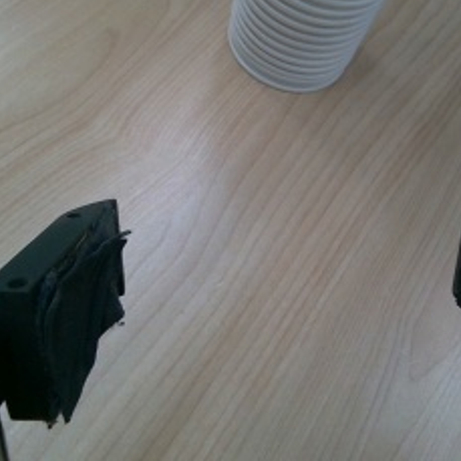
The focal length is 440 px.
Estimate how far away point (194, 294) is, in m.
0.188
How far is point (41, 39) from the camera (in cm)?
22.5
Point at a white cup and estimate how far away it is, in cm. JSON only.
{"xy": [302, 19], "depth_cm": 19.6}
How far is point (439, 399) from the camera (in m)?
0.190
